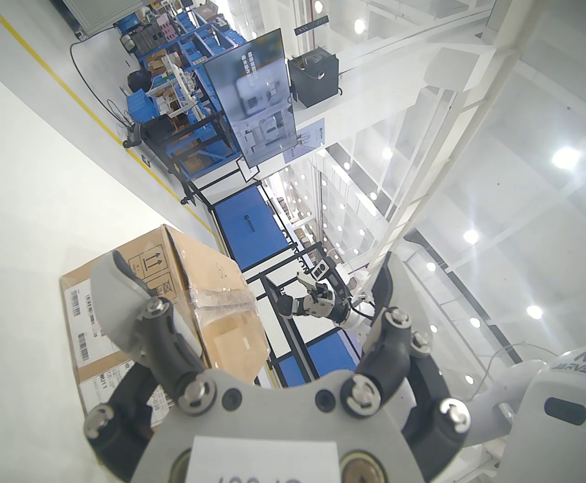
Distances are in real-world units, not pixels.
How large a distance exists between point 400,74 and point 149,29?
4.45 meters

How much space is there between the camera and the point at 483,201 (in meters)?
3.95

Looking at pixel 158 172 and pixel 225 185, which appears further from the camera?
pixel 225 185

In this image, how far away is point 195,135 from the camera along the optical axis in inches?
113.06

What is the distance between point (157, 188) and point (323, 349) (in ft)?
9.42

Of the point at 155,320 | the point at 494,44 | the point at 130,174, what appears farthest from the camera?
the point at 494,44

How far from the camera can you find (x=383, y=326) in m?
0.08

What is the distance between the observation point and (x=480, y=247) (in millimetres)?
4160

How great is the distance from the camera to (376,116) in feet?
12.70

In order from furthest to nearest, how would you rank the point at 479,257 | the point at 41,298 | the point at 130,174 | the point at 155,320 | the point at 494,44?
the point at 479,257 → the point at 494,44 → the point at 130,174 → the point at 41,298 → the point at 155,320

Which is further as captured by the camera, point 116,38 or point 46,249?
point 116,38

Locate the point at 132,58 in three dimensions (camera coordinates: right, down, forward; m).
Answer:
(-2.776, -3.515, 3.814)

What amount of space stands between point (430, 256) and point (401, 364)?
20.858ft

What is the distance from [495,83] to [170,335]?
5.57 m

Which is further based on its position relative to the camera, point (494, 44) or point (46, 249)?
point (494, 44)

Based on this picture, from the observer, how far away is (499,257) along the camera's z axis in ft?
12.73

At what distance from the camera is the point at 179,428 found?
0.179ft

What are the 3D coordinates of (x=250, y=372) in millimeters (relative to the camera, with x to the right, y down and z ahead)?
(-46, 198, 338)

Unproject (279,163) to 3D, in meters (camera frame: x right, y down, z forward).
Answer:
(-0.010, -1.433, 3.797)

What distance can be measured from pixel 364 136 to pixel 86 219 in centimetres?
563.3

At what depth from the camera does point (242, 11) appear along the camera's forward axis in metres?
4.30

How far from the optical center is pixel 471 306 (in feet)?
15.44

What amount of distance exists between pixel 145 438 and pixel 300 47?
5.57 meters
